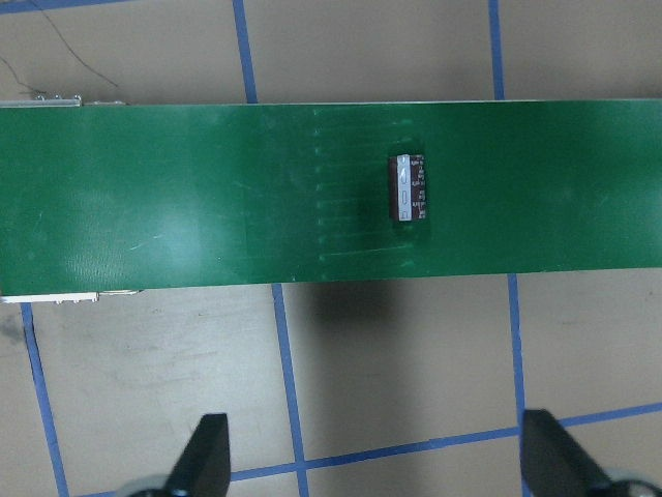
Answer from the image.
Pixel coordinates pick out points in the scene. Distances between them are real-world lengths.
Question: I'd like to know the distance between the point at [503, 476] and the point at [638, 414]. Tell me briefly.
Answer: Just about 17 cm.

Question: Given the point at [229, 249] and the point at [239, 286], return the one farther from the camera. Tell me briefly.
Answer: The point at [239, 286].

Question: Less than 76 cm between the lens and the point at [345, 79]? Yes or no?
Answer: yes

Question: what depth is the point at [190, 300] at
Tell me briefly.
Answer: About 47 cm from the camera.

